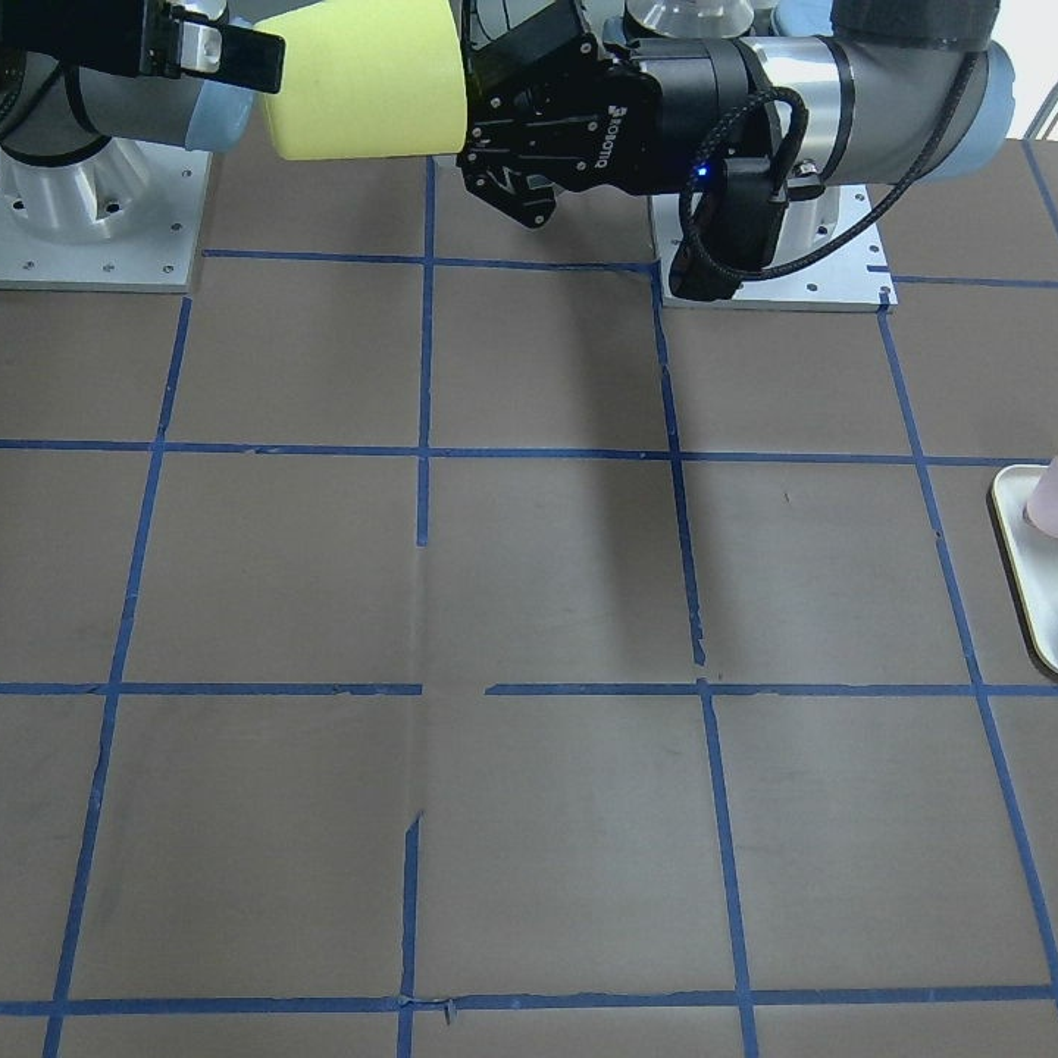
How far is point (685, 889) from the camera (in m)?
0.779
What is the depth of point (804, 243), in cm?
108.7
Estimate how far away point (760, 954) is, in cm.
76.2
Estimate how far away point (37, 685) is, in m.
0.837
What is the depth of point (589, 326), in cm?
105.3
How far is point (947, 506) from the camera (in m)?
0.964
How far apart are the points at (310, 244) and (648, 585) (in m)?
0.521
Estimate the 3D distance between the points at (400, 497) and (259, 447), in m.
0.143
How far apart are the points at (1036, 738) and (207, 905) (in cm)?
68.1
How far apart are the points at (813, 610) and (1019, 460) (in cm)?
27.7
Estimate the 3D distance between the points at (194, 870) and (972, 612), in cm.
68.8
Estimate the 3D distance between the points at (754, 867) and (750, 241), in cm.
50.6
